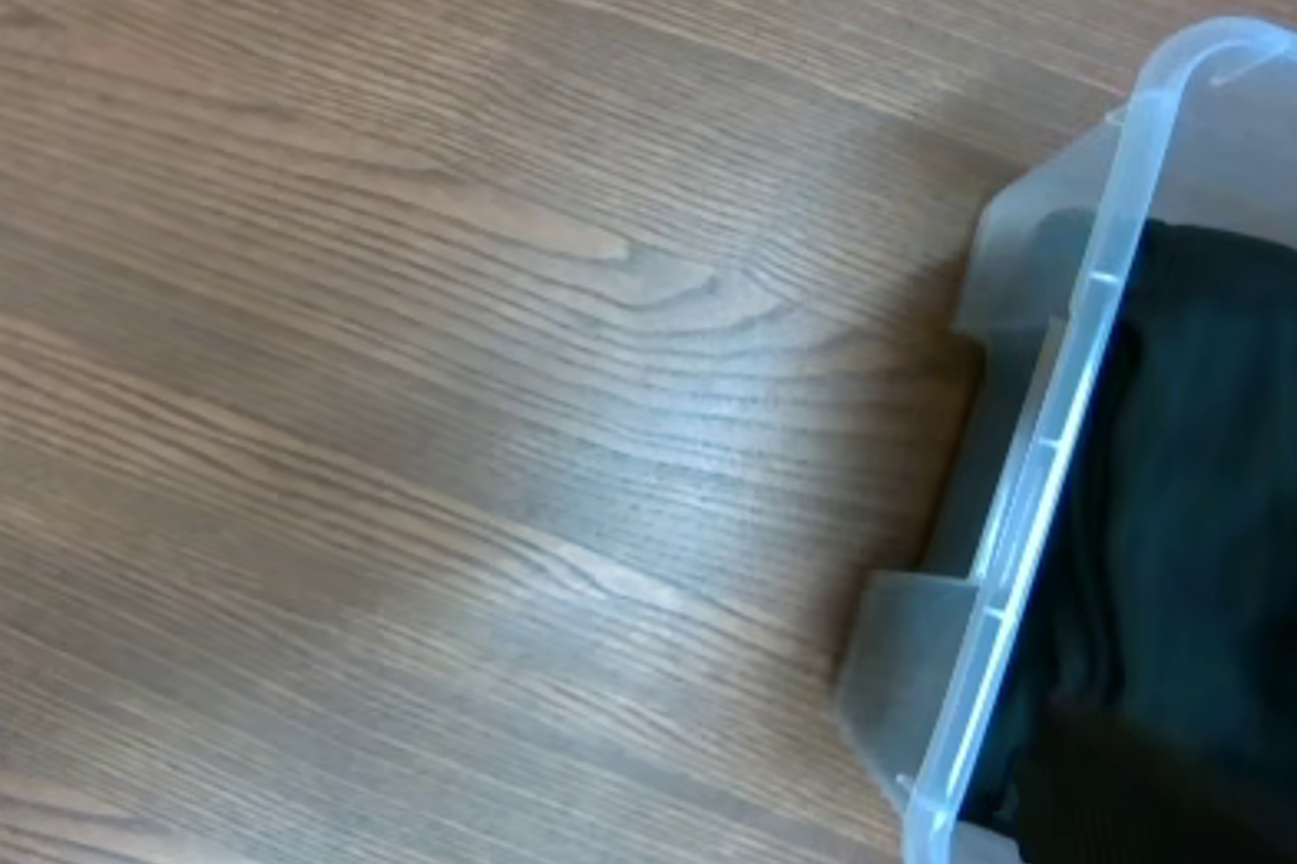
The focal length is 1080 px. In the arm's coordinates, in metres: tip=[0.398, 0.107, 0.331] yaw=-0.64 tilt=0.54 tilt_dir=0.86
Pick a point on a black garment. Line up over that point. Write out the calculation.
Black garment: at (1212, 600)
Going straight down, the gripper lands at: (460, 504)
Offset right in the picture ≈ 0.225 m
Offset up in the picture ≈ -0.021 m
Picture right, in the arm's axes = (cos(yaw), sin(yaw)) = (cos(-0.64), sin(-0.64)) = (0.802, -0.597)
Picture up, in the arm's axes = (-sin(yaw), cos(yaw)) = (0.597, 0.802)
Move = offset right · picture right + offset up · picture up = 0.225 · (0.802, -0.597) + (-0.021) · (0.597, 0.802) = (0.168, -0.151) m
Target = tip + move = (0.398, 0.107) + (0.168, -0.151) = (0.566, -0.044) m
Distance to move = √(0.168² + (-0.151)²) = 0.226 m
Lined up before the move (within 0.02 m)? 0.226 ≥ 0.02, so no
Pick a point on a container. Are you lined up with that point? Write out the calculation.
Container: at (1288, 144)
Going straight down, the gripper lands at: (460, 504)
Offset right in the picture ≈ 0.267 m
Offset up in the picture ≈ 0.123 m
Picture right, in the arm's axes = (cos(yaw), sin(yaw)) = (cos(-0.64), sin(-0.64)) = (0.802, -0.597)
Picture up, in the arm's axes = (-sin(yaw), cos(yaw)) = (0.597, 0.802)
Move = offset right · picture right + offset up · picture up = 0.267 · (0.802, -0.597) + 0.123 · (0.597, 0.802) = (0.288, -0.061) m
Target = tip + move = (0.398, 0.107) + (0.288, -0.061) = (0.686, 0.046) m
Distance to move = √(0.288² + (-0.061)²) = 0.294 m
Lined up (within 0.02 m)? 0.294 ≥ 0.02, so no
